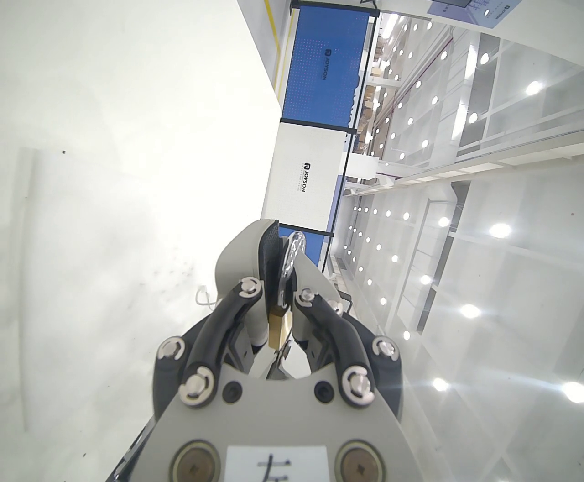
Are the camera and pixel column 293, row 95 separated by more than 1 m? yes
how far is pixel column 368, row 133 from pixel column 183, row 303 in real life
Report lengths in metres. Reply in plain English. Pixel column 183, row 303 and pixel column 368, row 133 are 9.432 m apart.
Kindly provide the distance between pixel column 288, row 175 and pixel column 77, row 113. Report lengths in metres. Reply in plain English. Between pixel column 288, row 175 and pixel column 77, row 113, the distance is 3.015 m.
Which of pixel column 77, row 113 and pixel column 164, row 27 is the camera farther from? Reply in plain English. For pixel column 77, row 113 versus pixel column 164, row 27, the deeper object is pixel column 164, row 27.
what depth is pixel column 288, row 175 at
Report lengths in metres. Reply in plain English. Seen from the camera, pixel column 288, row 175 lies at a depth of 3.018 m.
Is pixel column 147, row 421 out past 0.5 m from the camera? no
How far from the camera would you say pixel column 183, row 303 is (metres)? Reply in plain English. Pixel column 183, row 303 has a depth from the camera of 0.326 m.
